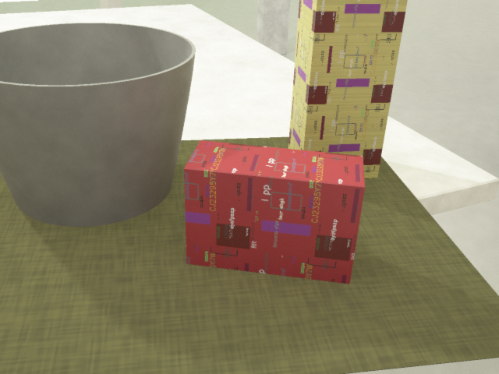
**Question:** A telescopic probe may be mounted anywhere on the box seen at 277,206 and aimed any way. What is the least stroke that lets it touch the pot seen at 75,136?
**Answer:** about 4.4 centimetres

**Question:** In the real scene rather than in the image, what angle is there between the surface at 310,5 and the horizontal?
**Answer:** about 90°

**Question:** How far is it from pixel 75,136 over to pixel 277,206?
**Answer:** about 17.8 centimetres

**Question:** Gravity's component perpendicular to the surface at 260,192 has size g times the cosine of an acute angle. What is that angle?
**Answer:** about 90°

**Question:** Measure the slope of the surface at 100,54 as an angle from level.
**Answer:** about 80°

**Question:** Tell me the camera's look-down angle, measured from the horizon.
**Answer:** about 29°

